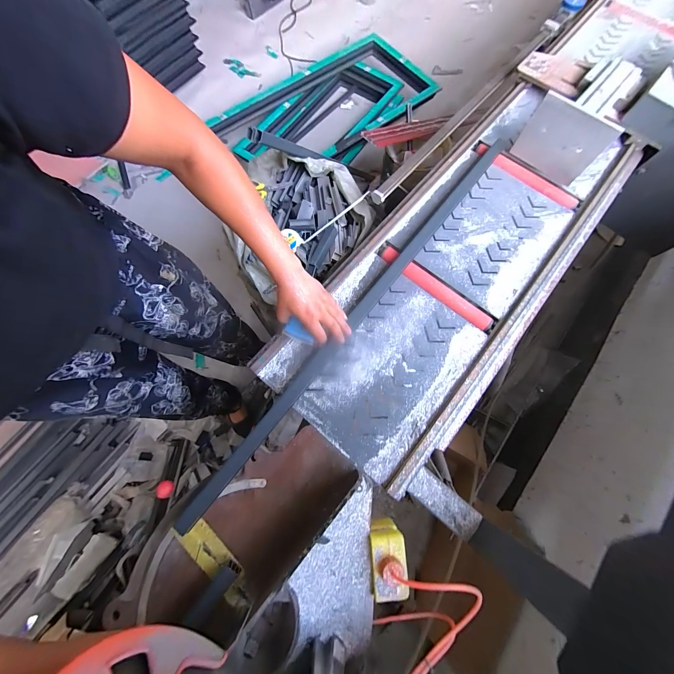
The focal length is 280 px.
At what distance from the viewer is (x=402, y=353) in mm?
634

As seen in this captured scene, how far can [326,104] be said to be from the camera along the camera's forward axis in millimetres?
1784

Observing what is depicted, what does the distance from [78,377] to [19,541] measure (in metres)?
1.195

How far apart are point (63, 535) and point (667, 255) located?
2456 millimetres

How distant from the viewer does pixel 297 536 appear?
0.522 m

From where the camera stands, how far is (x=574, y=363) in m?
1.161

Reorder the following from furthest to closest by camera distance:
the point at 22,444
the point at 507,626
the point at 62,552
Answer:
1. the point at 22,444
2. the point at 62,552
3. the point at 507,626

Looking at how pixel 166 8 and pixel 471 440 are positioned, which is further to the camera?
pixel 166 8

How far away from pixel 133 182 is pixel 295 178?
136.8cm

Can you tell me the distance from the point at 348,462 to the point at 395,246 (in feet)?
1.698

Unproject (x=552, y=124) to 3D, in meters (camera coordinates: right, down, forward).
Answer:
(0.523, -0.515, 0.686)

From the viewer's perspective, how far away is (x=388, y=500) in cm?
114.0

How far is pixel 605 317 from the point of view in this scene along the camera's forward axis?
3.960 ft

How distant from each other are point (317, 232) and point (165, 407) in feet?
1.972

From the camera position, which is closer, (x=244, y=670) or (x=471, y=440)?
(x=244, y=670)

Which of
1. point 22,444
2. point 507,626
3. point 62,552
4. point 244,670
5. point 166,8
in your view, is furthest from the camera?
point 166,8

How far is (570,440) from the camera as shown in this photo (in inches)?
36.58

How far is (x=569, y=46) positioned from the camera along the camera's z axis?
3.232 feet

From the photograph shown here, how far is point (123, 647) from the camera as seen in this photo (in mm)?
284

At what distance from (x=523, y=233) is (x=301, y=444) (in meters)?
0.753

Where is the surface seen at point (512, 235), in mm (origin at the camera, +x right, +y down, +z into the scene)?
(450, -260, 727)

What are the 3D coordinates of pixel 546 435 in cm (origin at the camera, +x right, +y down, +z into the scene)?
(76.3, 35.8, 103.1)

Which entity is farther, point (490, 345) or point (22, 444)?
point (22, 444)
